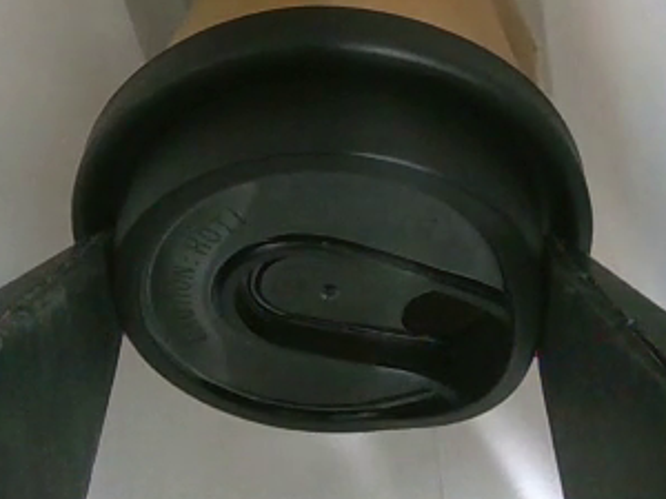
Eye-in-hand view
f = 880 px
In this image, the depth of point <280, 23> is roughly 4.9 in.
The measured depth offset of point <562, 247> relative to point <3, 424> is 1.3 in.
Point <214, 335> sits 5.9 in from the camera.
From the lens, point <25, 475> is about 4.4 in away.
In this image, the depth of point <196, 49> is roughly 5.0 in.
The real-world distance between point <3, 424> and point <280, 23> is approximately 2.5 in.
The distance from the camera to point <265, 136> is 4.8 in.
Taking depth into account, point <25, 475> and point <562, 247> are 3.2 in apart.
